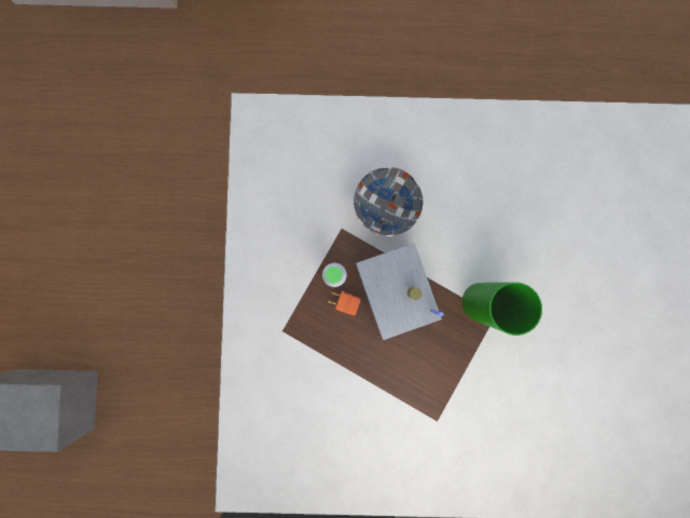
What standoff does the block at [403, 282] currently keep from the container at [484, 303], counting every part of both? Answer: 6 cm
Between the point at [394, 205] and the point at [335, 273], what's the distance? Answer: 22 cm
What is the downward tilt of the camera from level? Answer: 87°
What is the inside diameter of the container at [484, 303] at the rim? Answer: 8 cm
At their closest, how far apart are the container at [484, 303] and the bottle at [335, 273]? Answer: 24 cm
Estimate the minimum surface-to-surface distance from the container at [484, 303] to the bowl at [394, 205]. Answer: 17 cm
